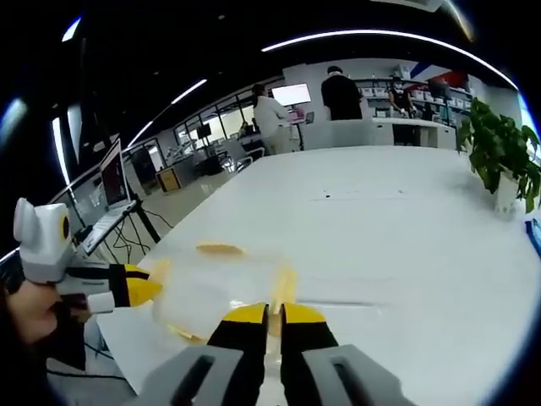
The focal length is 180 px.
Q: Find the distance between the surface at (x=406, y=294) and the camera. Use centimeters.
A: 17.9
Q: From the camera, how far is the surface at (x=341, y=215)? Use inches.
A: 14.9
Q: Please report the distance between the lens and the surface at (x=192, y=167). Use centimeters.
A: 430.6
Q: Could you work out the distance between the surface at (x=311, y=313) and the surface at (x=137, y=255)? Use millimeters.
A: 2536
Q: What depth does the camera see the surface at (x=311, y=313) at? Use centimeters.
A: 9.1
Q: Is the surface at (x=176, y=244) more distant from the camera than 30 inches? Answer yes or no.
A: no
